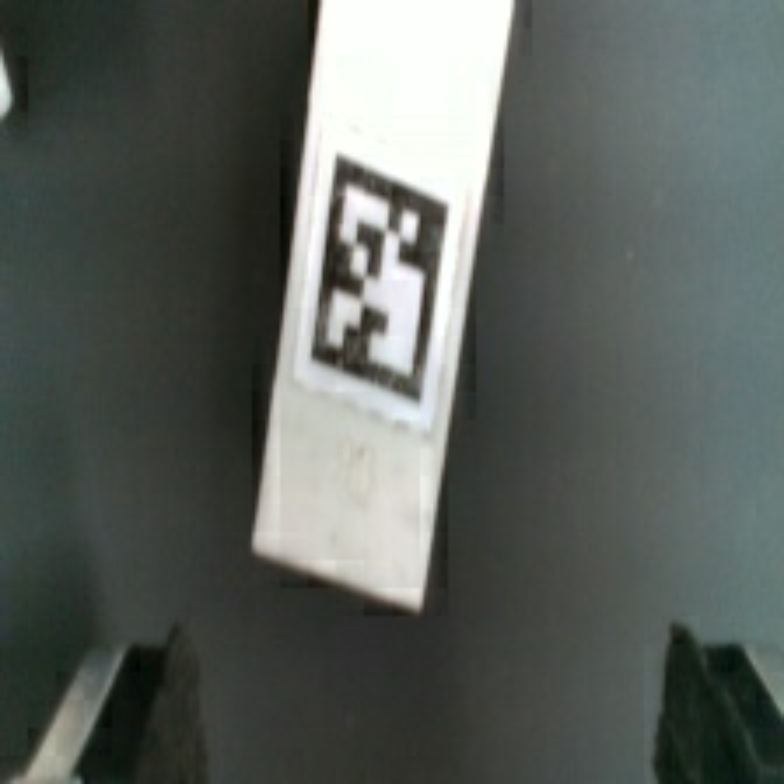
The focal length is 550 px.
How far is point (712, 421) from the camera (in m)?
0.130
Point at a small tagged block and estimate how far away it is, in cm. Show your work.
Position in the image: (404, 92)
Edge pixels: (287, 279), (464, 306)
Span in the image = sqrt((464 - 287)**2 + (306 - 279)**2) = 179 px
Real span ~ 2.9 cm
Distance from the camera = focal length * real span / span in the image = 550 * 2.9 / 179 = 8.9 cm
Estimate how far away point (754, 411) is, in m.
0.131
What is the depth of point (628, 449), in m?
0.129
